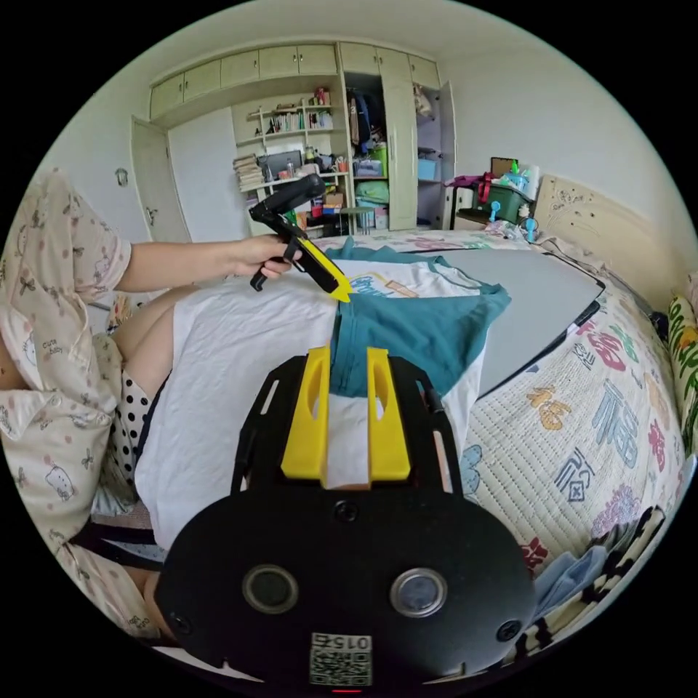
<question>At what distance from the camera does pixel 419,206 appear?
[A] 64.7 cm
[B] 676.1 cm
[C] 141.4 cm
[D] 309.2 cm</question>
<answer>D</answer>
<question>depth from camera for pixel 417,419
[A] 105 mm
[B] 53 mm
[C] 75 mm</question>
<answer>C</answer>
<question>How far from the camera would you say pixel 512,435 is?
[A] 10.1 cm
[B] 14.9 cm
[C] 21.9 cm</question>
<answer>C</answer>
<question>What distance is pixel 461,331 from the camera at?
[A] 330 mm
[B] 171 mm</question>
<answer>A</answer>
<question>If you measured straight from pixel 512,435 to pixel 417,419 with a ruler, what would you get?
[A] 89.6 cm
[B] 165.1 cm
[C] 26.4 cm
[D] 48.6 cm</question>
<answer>C</answer>
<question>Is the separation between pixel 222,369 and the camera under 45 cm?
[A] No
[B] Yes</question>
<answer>B</answer>
